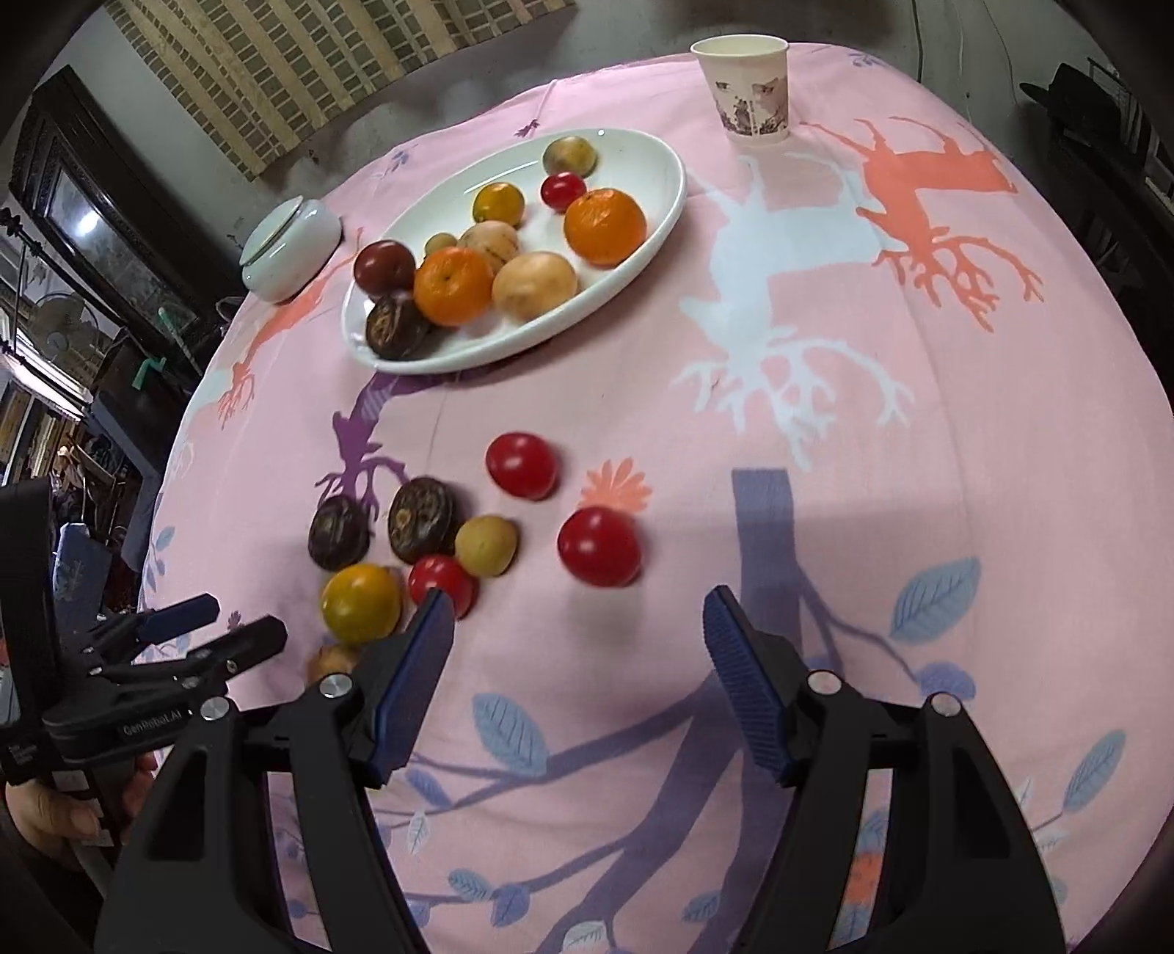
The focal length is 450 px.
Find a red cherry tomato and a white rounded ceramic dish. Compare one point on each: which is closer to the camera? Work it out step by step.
Red cherry tomato: at (596, 541), depth ~ 16.2 cm
White rounded ceramic dish: at (637, 164), depth ~ 26.6 cm
Comparison: 16.2 < 26.6
Closer: red cherry tomato
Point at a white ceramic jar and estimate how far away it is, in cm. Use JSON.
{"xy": [287, 249], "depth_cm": 37.5}
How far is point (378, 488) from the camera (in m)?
0.241
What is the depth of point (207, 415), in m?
0.392
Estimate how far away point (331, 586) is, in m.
0.188
